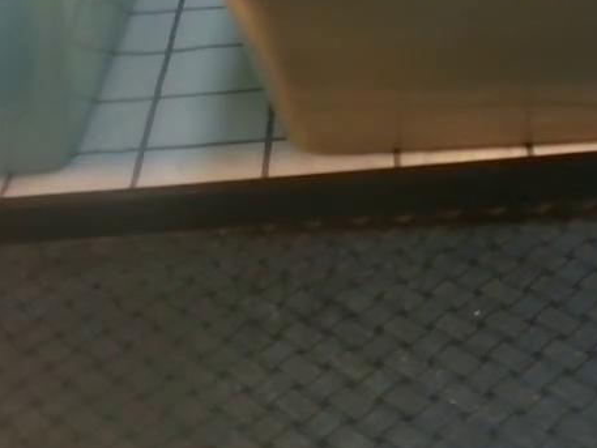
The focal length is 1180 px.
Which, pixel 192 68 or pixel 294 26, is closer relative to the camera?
pixel 294 26

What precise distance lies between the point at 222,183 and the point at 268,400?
3.93 inches

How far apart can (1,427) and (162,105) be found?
0.578 feet

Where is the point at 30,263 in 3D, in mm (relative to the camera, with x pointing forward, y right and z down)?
(401, -87, 13)

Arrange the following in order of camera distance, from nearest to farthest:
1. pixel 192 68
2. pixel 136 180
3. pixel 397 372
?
pixel 397 372, pixel 136 180, pixel 192 68

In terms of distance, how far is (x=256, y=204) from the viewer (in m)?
0.401

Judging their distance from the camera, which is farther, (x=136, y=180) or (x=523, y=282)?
(x=136, y=180)

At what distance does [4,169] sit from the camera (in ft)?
1.476

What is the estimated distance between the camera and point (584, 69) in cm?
39.2

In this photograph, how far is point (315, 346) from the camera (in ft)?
1.129

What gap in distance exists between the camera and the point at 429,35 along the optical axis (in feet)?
1.264

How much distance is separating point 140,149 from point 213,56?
0.231 ft

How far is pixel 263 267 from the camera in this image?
14.92 inches

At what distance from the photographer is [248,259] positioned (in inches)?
15.12

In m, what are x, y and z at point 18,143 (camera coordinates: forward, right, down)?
(0.440, -0.100, -0.029)

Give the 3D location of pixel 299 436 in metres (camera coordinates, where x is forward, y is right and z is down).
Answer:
(0.316, 0.000, 0.057)

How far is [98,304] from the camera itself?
14.86 inches

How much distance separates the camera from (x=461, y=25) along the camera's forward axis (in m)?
0.381

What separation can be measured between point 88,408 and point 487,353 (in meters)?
0.114

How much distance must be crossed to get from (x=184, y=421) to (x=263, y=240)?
0.268ft

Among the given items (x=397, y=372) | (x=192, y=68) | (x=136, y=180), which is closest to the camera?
(x=397, y=372)

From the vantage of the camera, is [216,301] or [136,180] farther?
[136,180]
